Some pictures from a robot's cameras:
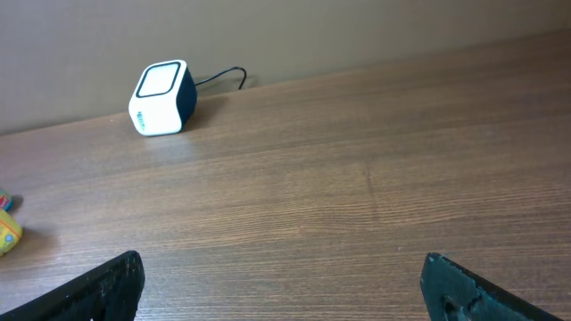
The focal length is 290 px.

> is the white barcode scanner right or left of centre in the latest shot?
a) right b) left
b) left
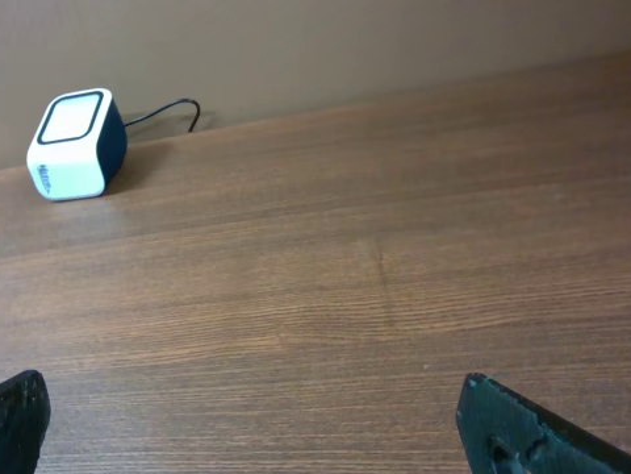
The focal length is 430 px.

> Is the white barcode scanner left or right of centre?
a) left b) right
a) left
